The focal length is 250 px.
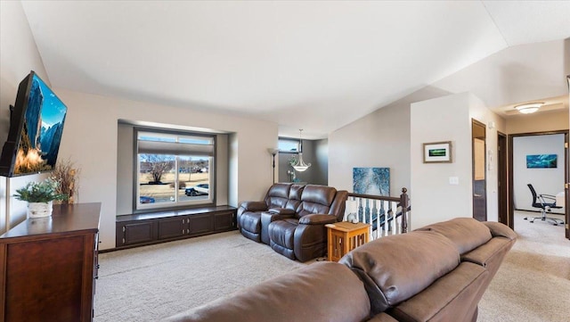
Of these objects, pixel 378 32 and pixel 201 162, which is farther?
pixel 201 162

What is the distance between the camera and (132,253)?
3.96m

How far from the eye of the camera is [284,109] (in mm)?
5531

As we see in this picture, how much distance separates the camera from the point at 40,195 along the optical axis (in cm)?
202

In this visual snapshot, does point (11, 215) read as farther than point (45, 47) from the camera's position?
No

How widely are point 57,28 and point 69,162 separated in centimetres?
200

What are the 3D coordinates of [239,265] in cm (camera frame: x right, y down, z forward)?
(-64, 146, 352)

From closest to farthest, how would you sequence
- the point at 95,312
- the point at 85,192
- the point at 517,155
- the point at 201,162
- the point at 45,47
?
the point at 95,312 < the point at 45,47 < the point at 85,192 < the point at 201,162 < the point at 517,155

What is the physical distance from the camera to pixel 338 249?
11.7 ft

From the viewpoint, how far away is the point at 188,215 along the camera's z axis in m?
4.82

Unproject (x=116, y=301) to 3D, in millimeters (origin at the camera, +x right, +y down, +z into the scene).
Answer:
(-1718, 1433, 2566)

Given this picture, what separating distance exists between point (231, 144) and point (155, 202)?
2.00 metres

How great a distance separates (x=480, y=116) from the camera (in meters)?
4.63

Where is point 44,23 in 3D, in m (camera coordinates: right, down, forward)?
(-2.44, -1.39, 2.56)

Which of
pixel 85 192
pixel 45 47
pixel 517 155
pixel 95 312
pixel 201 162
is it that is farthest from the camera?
pixel 517 155

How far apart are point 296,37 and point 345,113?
354 cm

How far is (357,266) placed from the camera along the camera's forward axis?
0.86 m

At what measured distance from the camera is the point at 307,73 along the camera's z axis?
420cm

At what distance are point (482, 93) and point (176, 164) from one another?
20.1ft

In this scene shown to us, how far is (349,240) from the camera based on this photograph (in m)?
3.40

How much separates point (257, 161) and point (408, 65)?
3606 mm

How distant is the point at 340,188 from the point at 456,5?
5.25 m
